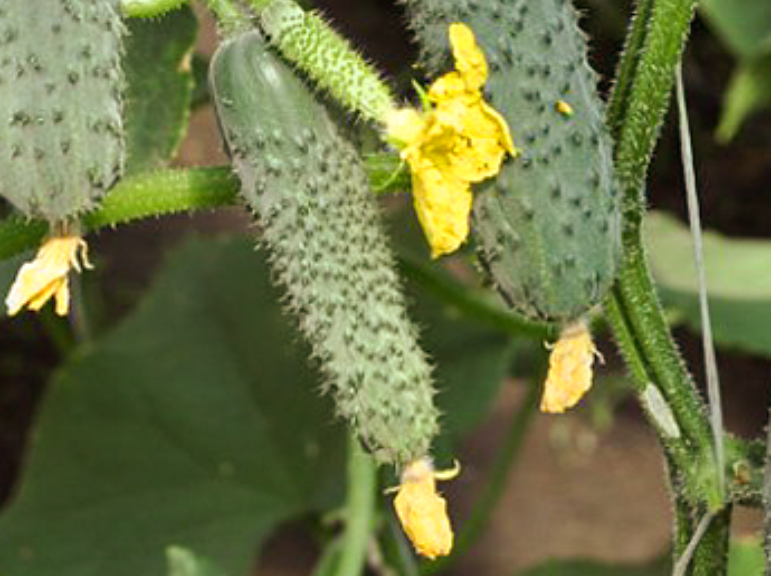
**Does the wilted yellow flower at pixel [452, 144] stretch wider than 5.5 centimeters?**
no

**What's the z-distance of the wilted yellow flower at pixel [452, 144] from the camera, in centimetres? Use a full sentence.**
The camera sees the wilted yellow flower at pixel [452, 144] at a depth of 52 centimeters.

